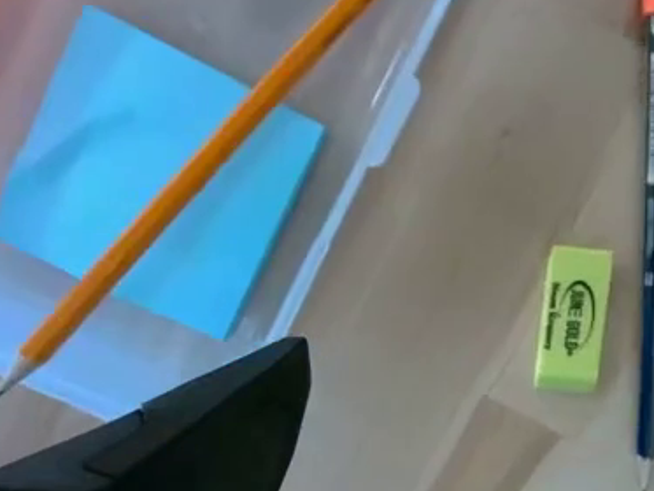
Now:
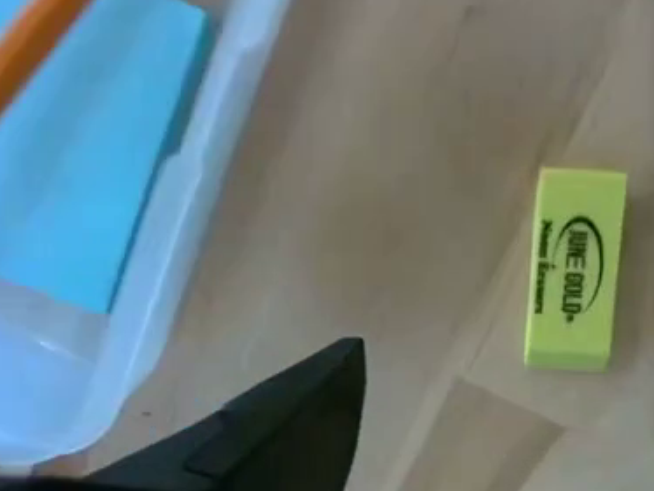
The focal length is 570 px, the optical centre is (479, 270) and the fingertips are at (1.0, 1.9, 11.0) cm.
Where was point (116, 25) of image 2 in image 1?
[262, 134]
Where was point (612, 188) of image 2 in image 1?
[602, 262]
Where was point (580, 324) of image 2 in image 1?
[576, 357]
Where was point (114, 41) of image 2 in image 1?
[260, 144]
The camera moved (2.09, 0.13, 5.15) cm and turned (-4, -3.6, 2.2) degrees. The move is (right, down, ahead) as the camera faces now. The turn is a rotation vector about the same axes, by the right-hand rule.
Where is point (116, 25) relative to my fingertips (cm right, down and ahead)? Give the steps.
Same point in image 1: (262, 134)
Lens distortion: small
Corrected for the turn = (262, 134) rotated by (4, 3.6, -2.2) degrees = (293, 102)
Parallax in x = 293 - 116 = 177 px
Pixels from centre = 293 - 479 = -186 px
Depth = (focal length · move right - pixels from centre · move ahead) / parallax = (570 · 2.09 - (-186) · 5.15) / 177 = (1191.3 - (-957.9)) / 177 = 2149.2 / 177 = 12.1 cm
Right of the camera = (x - centre x) · depth / focal length = (116 - 479) · 12.1 / 570 = -7.7 cm
Down from the camera = (y - centre y) · depth / focal length = (25 - 270) · 12.1 / 570 = -5.2 cm
Offset = (right, down, depth) - fingertips = (-7.7, -5.2, 12.1) - (1.0, 1.9, 11.0) = (-8.7, -7.1, 1.1) cm
Between the fingers? no
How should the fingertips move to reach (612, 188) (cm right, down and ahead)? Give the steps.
Same point in image 1: (602, 262)
Lens distortion: small
Corrected for the turn = (602, 262) rotated by (4, 3.6, -2.2) degrees = (639, 216)
Parallax in y = 216 - 188 = 28 px
Pixels from centre = 216 - 270 = -54 px
Depth = (focal length · move down - pixels from centre · move ahead) / parallax = (570 · 0.13 - (-54) · 5.15) / 28 = (74.1 - (-278.1)) / 28 = 352.2 / 28 = 12.6 cm
Right of the camera = (x - centre x) · depth / focal length = (612 - 479) · 12.6 / 570 = 2.9 cm
Down from the camera = (y - centre y) · depth / focal length = (188 - 270) · 12.6 / 570 = -1.8 cm
Offset = (right, down, depth) - fingertips = (2.9, -1.8, 12.6) - (1.0, 1.9, 11.0) = (1.9, -3.7, 1.6) cm
Between the fingers? no
